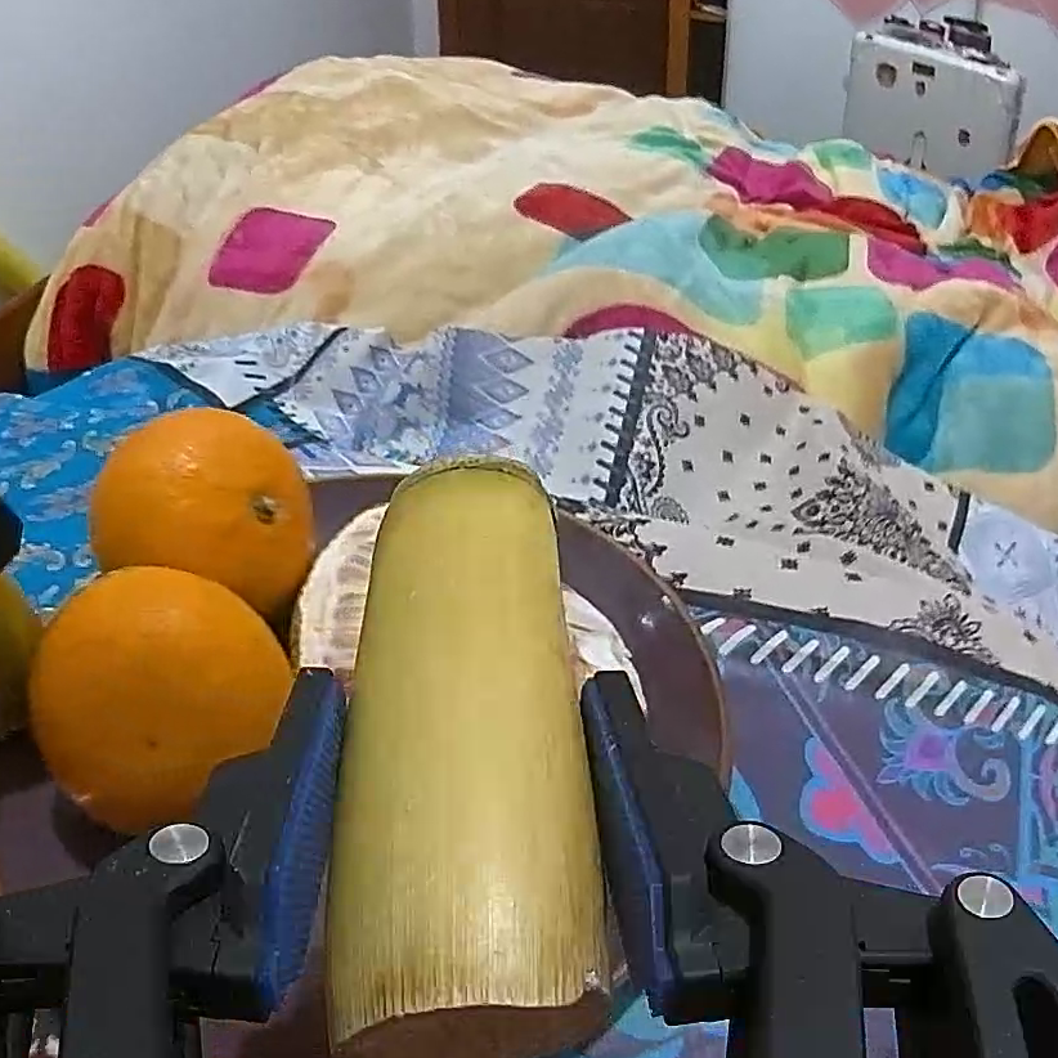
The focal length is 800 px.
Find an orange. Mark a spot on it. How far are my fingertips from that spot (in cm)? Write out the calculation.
Where the fingertips would meet: at (461, 723), depth: about 12.9 cm
Orange: at (202, 493), depth: about 19.8 cm
Ahead = object depth - fingertip depth = 19.8 - 12.9 = 6.9 cm
Right of the fingertips: about -6.6 cm
Down from the fingertips: about -3.9 cm
Straight-line distance = sqrt(ahead^2 + right^2 + down^2) = sqrt(6.9^2 + (-6.6)^2 + (-3.9)^2) = 10.3 cm
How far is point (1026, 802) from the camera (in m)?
0.17
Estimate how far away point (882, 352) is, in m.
0.43
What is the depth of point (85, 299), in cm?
65.9
